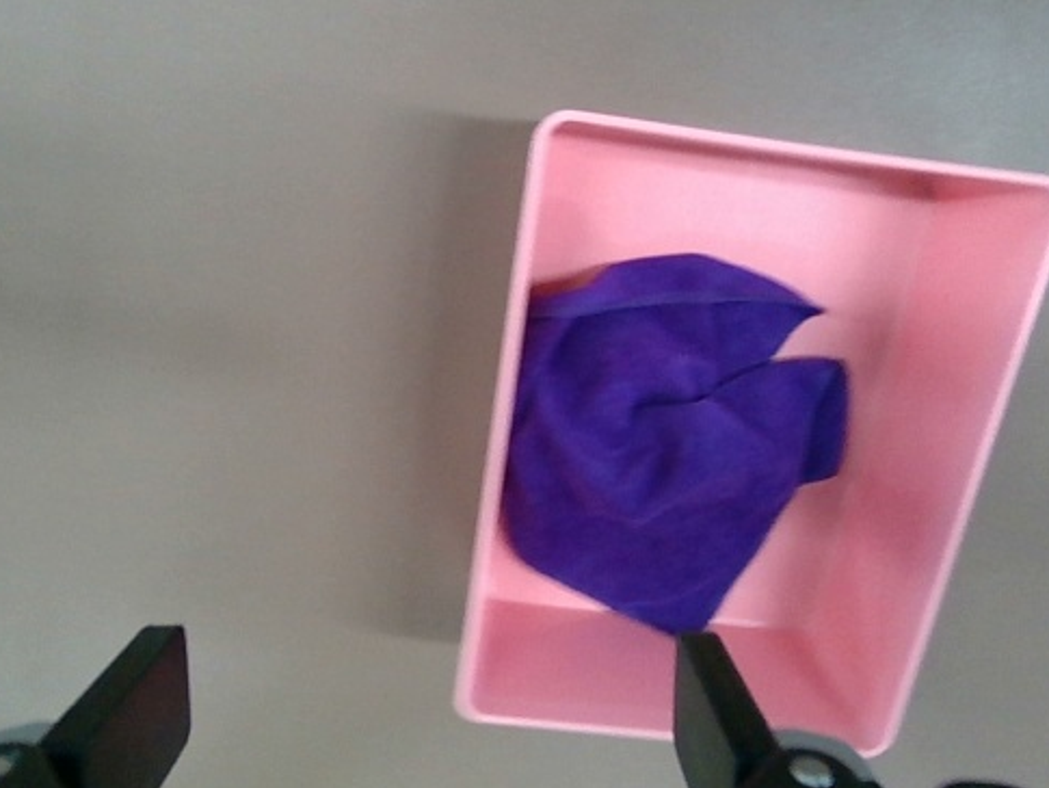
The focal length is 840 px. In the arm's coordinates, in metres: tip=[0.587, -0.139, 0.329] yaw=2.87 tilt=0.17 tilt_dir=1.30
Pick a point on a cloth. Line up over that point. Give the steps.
Cloth: at (667, 440)
Where the gripper would land: (470, 289)
Offset right in the image ≈ 0.112 m
Offset up in the image ≈ -0.084 m
Image right, in the arm's axes = (cos(yaw), sin(yaw)) = (cos(2.87), sin(2.87)) = (-0.963, 0.268)
Image up, in the arm's axes = (-sin(yaw), cos(yaw)) = (-0.268, -0.963)
Move = offset right × image right + offset up × image up = 0.112 × (-0.963, 0.268) + (-0.084) × (-0.268, -0.963) = (-0.085, 0.111) m
Target = tip + move = (0.587, -0.139) + (-0.085, 0.111) = (0.502, -0.028) m
Distance to move = √((-0.085)² + 0.111²) = 0.140 m
Lined up before the move (within 0.02 m)? 0.140 ≥ 0.02, so no
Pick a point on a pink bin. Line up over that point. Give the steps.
Pink bin: at (926, 256)
Where the gripper would land: (470, 289)
Offset right in the image ≈ 0.258 m
Offset up in the image ≈ 0.018 m
Image right, in the arm's axes = (cos(yaw), sin(yaw)) = (cos(2.87), sin(2.87)) = (-0.963, 0.268)
Image up, in the arm's axes = (-sin(yaw), cos(yaw)) = (-0.268, -0.963)
Move = offset right × image right + offset up × image up = 0.258 × (-0.963, 0.268) + 0.018 × (-0.268, -0.963) = (-0.253, 0.052) m
Target = tip + move = (0.587, -0.139) + (-0.253, 0.052) = (0.334, -0.087) m
Distance to move = √((-0.253)² + 0.052²) = 0.258 m
Lined up before the move (within 0.02 m)? 0.258 ≥ 0.02, so no
